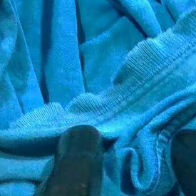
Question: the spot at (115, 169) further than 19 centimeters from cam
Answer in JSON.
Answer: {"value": false}

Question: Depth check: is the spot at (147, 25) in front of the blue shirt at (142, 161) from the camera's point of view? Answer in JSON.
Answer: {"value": false}

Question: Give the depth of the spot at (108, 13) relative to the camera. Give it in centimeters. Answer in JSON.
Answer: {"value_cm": 13.6}

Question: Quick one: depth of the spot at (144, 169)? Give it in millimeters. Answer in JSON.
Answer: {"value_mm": 102}

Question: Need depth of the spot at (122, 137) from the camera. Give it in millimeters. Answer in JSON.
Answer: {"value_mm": 106}

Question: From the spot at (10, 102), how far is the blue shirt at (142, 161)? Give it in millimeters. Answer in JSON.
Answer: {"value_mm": 57}

